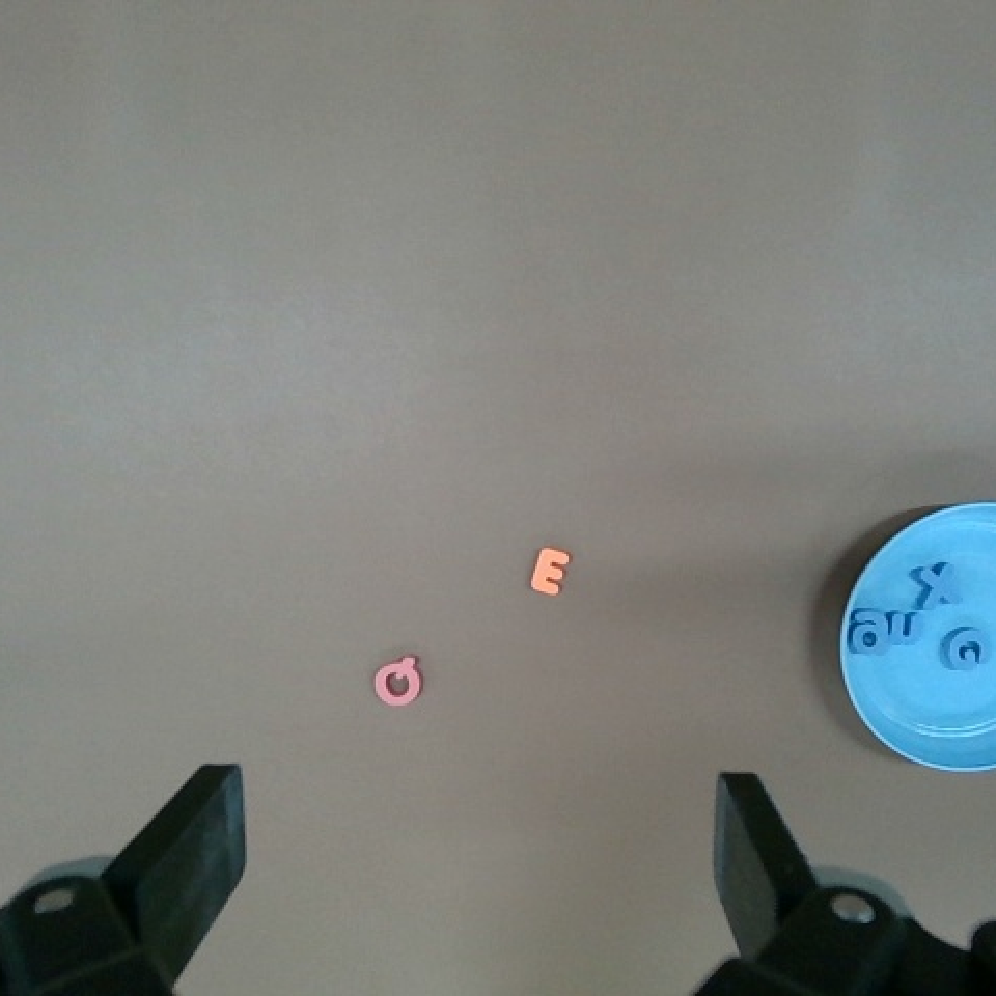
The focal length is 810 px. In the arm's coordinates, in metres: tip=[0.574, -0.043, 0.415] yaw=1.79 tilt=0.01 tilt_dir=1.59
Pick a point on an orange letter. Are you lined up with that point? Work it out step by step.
Orange letter: pixel (546, 582)
Going straight down, the gripper lands at: (509, 540)
Gap right in the image ≈ 0.026 m
Gap up in the image ≈ -0.030 m
Image right, in the arm's axes = (cos(yaw), sin(yaw)) = (cos(1.79), sin(1.79)) = (-0.217, 0.976)
Image up, in the arm's axes = (-sin(yaw), cos(yaw)) = (-0.976, -0.217)
Move = gap right * image right + gap up * image up = 0.026 * (-0.217, 0.976) + (-0.030) * (-0.976, -0.217) = (0.024, 0.032) m
Goal = tip + move = (0.574, -0.043) + (0.024, 0.032) = (0.598, -0.011) m
Distance to move = sqrt(0.024^2 + 0.032^2) = 0.040 m
Lined up (within 0.02 m)? 0.040 >= 0.02, so no
